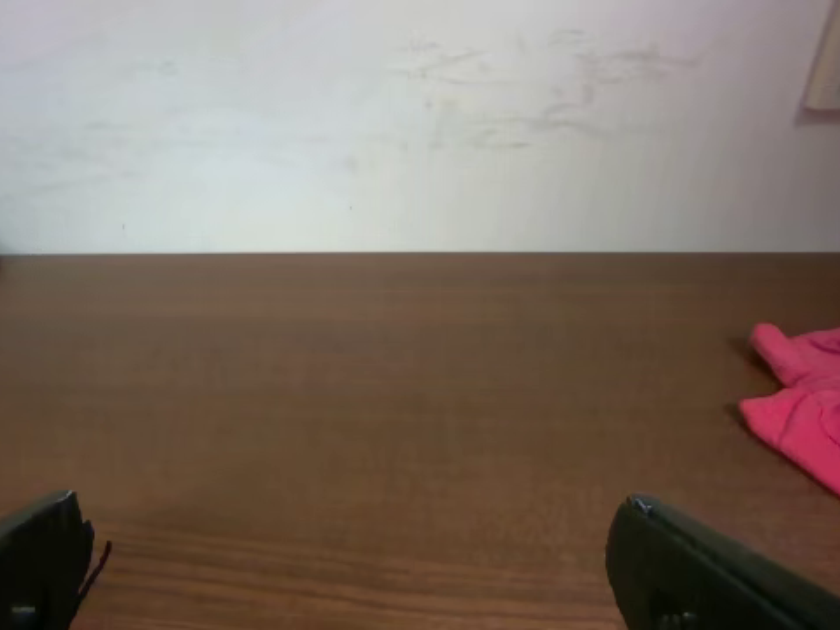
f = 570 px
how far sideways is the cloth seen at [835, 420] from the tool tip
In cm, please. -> For the cloth seen at [835, 420]: 28.8 cm right.
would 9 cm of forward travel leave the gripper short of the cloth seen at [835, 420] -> yes
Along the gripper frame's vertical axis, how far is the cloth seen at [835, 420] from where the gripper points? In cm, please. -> It's 12.5 cm down in the gripper's frame.
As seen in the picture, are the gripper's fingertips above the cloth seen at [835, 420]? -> No.
